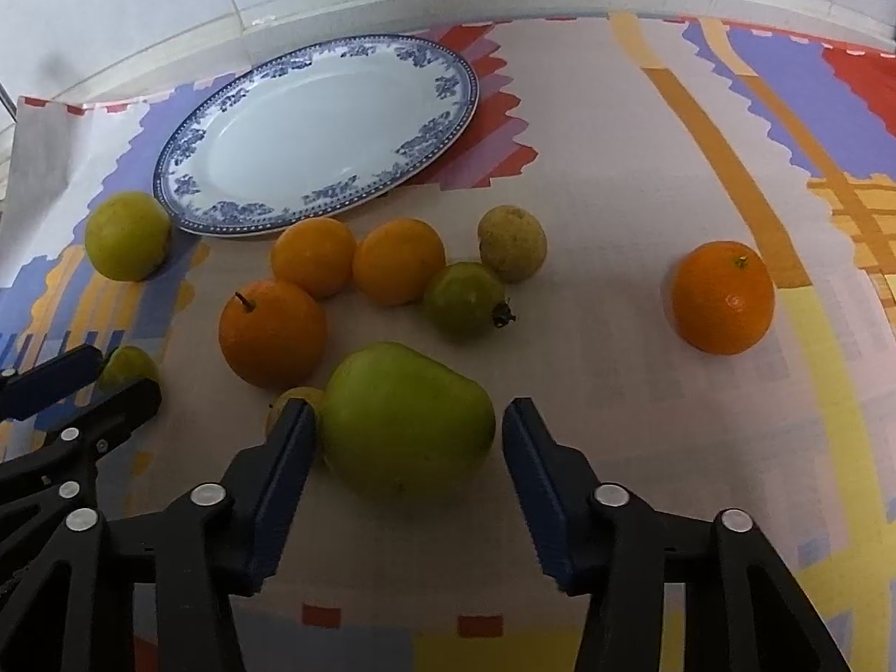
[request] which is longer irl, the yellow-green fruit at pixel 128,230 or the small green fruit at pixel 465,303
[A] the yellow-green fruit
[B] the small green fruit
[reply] A
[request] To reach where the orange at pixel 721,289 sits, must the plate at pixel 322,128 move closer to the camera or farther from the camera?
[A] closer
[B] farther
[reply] A
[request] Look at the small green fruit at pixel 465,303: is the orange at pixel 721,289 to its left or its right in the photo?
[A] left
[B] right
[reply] B
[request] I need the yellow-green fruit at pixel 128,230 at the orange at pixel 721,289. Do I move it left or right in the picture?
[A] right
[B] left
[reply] A
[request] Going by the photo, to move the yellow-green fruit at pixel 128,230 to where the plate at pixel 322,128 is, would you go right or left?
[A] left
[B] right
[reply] B
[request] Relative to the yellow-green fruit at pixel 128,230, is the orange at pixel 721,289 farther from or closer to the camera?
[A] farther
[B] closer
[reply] B
